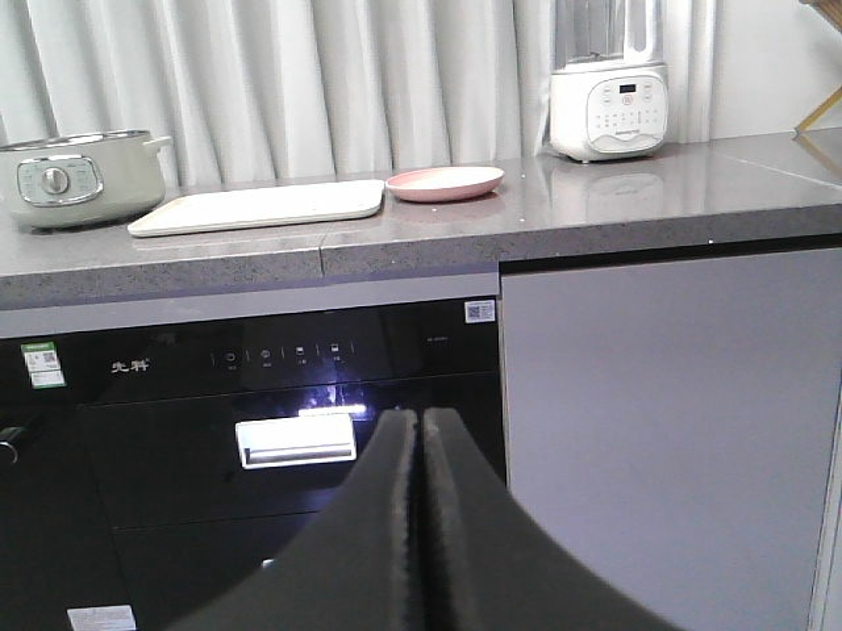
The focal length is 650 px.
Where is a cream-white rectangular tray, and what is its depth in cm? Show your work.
Position in the image: (361, 200)
Edge pixels: (140, 218), (381, 196)
Apparent size = √((381 − 140)² + (218 − 196)²) = 242 px
Real size ≈ 38.3 cm
Distance = focal length × real size / apparent size = 650 × 38.3 / 242 = 102.9 cm
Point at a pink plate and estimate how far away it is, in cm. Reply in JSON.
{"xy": [442, 191], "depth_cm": 100.3}
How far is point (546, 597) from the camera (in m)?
0.06
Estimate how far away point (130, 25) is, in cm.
135.1
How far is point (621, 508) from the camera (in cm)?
98.0
